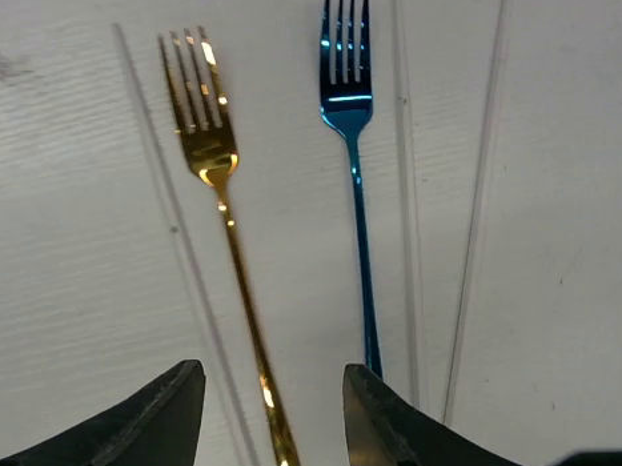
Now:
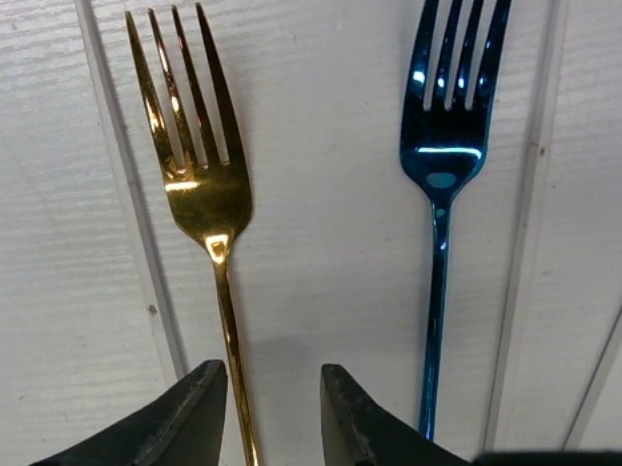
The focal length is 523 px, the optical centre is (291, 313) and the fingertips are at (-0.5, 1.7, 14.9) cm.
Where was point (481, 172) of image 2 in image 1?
[372, 118]
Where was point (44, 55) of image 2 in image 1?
[94, 70]
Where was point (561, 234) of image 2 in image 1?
[427, 154]
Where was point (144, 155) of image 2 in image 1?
[163, 129]
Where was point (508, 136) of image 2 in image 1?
[384, 96]
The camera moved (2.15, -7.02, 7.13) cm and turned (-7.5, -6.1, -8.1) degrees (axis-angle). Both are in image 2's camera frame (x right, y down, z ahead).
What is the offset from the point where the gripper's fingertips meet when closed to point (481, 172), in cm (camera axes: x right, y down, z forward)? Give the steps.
Same point in image 1: (372, 118)
Lens distortion: small
Corrected for the turn = (372, 118) rotated by (7.5, 6.1, 8.1) degrees = (471, 48)
Shift in y = 48 - 172 = -124 px
Pixels from centre = 48 - 313 = -265 px
Depth = (focal length * move down - pixels from centre * move ahead) / shift = (523 * (-7.02) - (-265) * 7.13) / (-124) = (-3671.46 - (-1889.45)) / (-124) = -1782.01 / (-124) = 14.4 cm
Right of the camera = (x - centre x) * depth / focal length = (481 - 291) * 14.4 / 523 = 5.2 cm
Down from the camera = (y - centre y) * depth / focal length = (172 - 313) * 14.4 / 523 = -3.9 cm
From the fingertips = (right, down, depth) - fingertips = (5.2, -3.9, 14.4) - (-0.5, 1.7, 14.9) = (5.7, -5.6, -0.5) cm
If I closed now, would that point be between the fingertips? no
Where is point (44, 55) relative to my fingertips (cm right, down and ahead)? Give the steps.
Same point in image 1: (94, 70)
Lens distortion: small
Corrected for the turn = (94, 70) rotated by (7.5, 6.1, 8.1) degrees = (185, -33)
Shift in x = 185 - 44 = 141 px
Pixels from centre = 185 - 291 = -106 px
Depth = (focal length * move right - pixels from centre * move ahead) / shift = (523 * 2.15 - (-106) * 7.13) / 141 = (1124.45 - (-755.78)) / 141 = 1880.23 / 141 = 13.3 cm
Right of the camera ≈ -6.4 cm
Down from the camera ≈ -6.7 cm
From the fingertips = (right, down, depth) - fingertips = (-6.4, -6.7, 13.3) - (-0.5, 1.7, 14.9) = (-5.9, -8.4, -1.6) cm
If I closed now, would that point be between the fingertips? no
